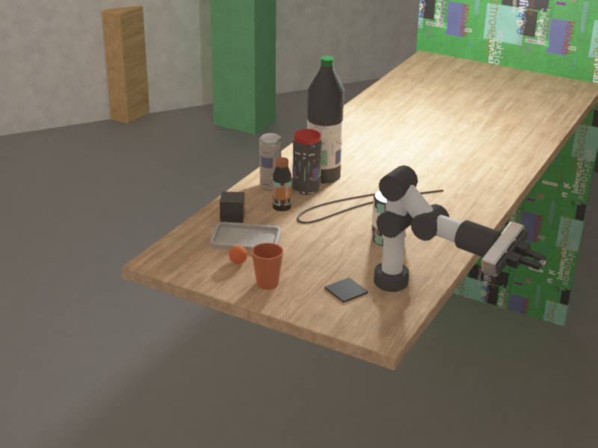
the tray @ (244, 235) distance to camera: 2.1 m
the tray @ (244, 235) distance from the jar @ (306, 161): 0.3 m
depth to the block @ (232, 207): 2.2 m
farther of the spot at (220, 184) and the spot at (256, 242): The spot at (220, 184)
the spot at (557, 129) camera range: 2.7 m
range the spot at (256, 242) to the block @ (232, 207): 0.1 m
